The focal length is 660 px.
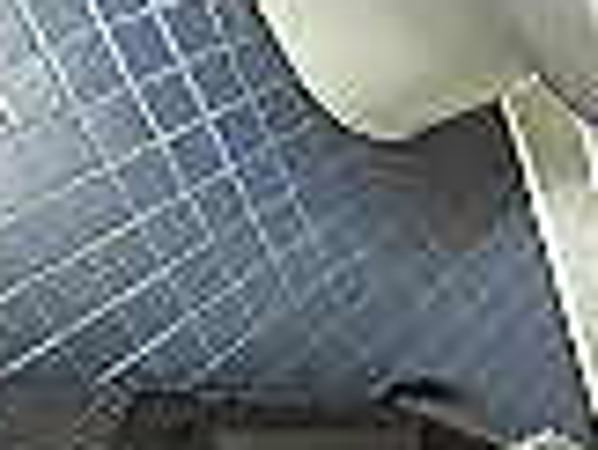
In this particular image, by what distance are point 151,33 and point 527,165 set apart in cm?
55.3

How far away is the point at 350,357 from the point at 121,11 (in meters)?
0.415

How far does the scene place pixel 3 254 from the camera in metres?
0.547

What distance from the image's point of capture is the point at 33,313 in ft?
1.829

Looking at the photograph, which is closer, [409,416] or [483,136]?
[409,416]

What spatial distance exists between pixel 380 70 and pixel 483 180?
305 mm

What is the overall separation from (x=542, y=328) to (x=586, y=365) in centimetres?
12.9

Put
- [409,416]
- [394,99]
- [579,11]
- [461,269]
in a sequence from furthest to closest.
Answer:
1. [461,269]
2. [394,99]
3. [409,416]
4. [579,11]

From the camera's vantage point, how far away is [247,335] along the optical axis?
2.184ft

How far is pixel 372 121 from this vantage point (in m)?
0.712

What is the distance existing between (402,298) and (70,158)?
1.313 feet

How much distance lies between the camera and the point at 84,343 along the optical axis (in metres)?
0.579

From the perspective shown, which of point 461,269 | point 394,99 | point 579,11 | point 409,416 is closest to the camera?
point 579,11

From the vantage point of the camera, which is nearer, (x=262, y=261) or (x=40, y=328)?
(x=40, y=328)

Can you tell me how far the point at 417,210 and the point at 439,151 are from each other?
8.3 centimetres

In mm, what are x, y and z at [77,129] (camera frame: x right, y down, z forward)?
(-179, -78, 580)

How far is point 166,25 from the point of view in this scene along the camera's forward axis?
0.624 metres

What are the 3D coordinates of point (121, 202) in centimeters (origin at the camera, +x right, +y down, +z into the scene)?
(-15.0, -1.8, 59.9)

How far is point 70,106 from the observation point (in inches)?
22.74

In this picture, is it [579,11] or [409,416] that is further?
[409,416]

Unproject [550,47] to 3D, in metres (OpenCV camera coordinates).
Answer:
(0.158, -0.112, 0.407)

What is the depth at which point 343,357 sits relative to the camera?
2.415 ft

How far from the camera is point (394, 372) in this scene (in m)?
0.782
